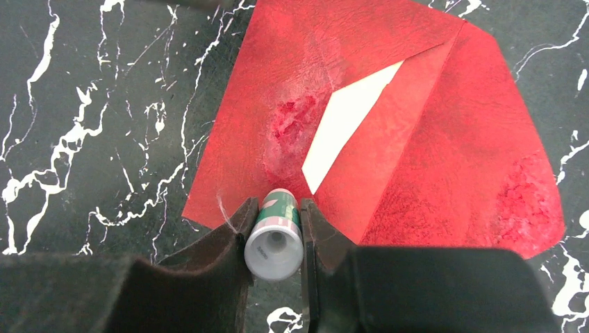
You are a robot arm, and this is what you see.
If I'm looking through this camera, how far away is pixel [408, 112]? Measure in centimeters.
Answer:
16.7
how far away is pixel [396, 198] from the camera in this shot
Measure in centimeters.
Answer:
17.2
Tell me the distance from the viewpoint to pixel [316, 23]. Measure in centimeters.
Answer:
16.7
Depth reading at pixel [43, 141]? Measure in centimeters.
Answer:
20.8
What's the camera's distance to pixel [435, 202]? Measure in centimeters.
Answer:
16.2
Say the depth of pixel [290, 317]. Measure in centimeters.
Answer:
19.7
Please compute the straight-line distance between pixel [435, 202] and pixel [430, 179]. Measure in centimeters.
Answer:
1.3
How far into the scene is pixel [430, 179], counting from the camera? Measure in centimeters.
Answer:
16.3
